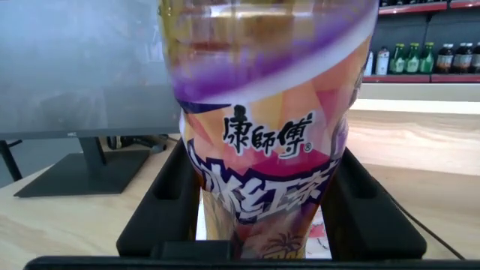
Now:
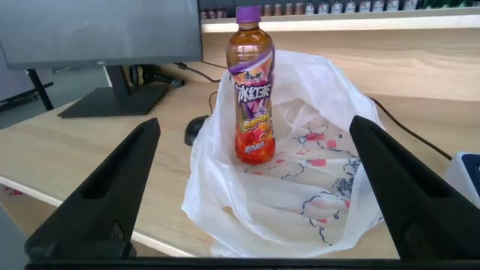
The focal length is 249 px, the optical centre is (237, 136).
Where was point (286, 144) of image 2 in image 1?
hidden
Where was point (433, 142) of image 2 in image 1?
[445, 237]
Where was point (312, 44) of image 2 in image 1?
hidden
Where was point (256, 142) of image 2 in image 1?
hidden
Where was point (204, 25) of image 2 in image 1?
hidden
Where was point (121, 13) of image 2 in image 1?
[98, 83]
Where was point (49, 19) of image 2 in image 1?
[16, 89]
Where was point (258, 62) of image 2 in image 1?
hidden
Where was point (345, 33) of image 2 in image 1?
hidden
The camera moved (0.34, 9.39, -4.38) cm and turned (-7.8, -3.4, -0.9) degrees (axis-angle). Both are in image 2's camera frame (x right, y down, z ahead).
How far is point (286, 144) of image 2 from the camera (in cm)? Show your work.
Match in image 1: hidden, so can't triangulate
Estimated depth ≈ 43.4 cm
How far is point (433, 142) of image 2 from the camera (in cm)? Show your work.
Match in image 1: (445, 237)
Lens distortion: small
Corrected for the turn = (445, 237) rotated by (7.8, 3.4, 0.9) degrees = (459, 207)
Parallax in y = 207 − 142 = 65 px
Pixels from centre = 207 − 136 = 71 px
Depth = (focal length × move down − pixels from centre × move ahead) ÷ parallax = (249 × 9.39 − 71 × (-4.38)) ÷ 65 = (2338.11 − (-310.98)) ÷ 65 = 2649.09 ÷ 65 = 40.8 cm
